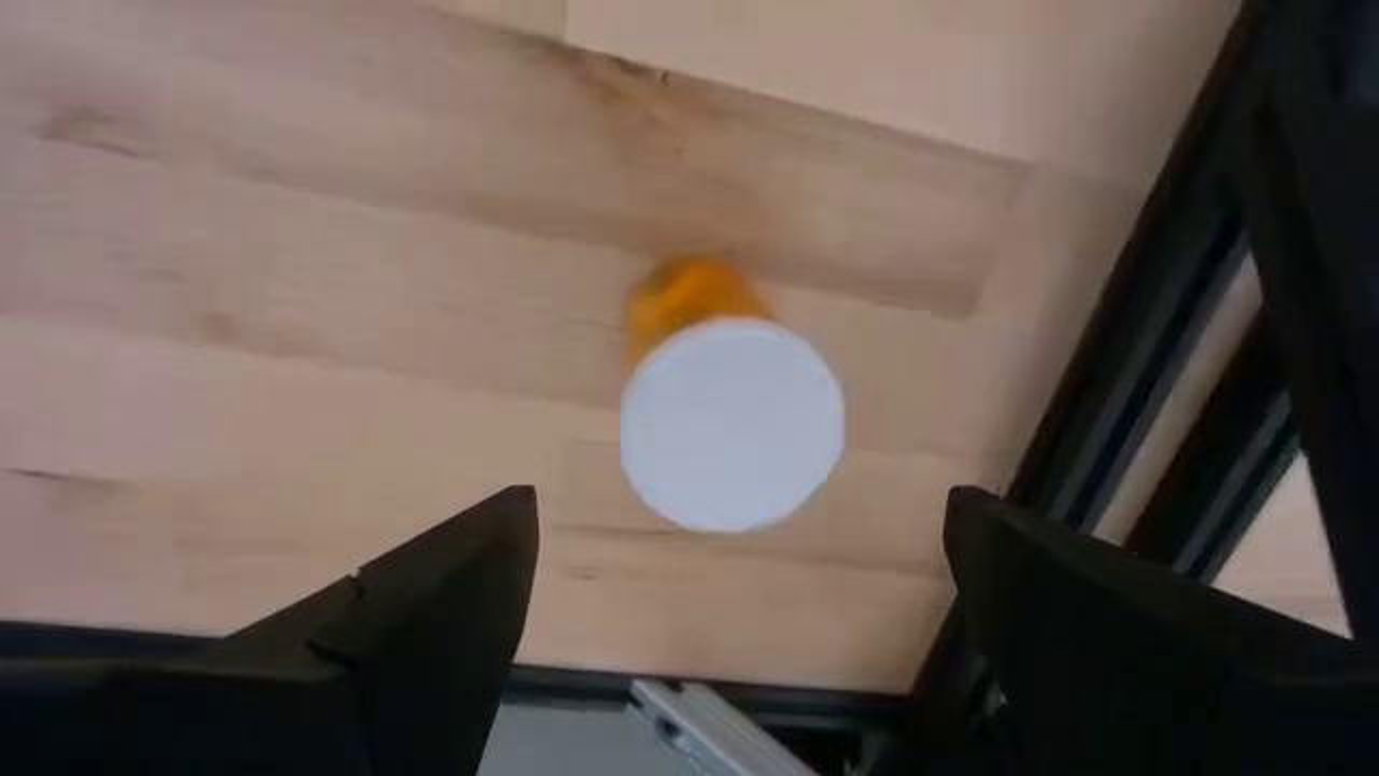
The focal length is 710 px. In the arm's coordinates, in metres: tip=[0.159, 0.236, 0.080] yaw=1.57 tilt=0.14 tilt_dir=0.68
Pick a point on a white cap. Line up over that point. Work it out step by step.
White cap: at (735, 395)
Where the gripper would land: (726, 424)
Error right in the picture ≈ 0.002 m
Error up in the picture ≈ 0.006 m
Picture right, in the arm's axes = (cos(yaw), sin(yaw)) = (cos(1.57), sin(1.57)) = (0.001, 1.000)
Picture up, in the arm's axes = (-sin(yaw), cos(yaw)) = (-1.000, 0.001)
Move = error right * picture right + error up * picture up = 0.002 * (0.001, 1.000) + 0.006 * (-1.000, 0.001) = (-0.006, 0.002) m
Goal = tip + move = (0.159, 0.236) + (-0.006, 0.002) = (0.153, 0.238) m
Length of the move = sqrt((-0.006)^2 + 0.002^2) = 0.006 m
Lined up to begin with (within 0.02 m)? 0.006 < 0.02, so yes
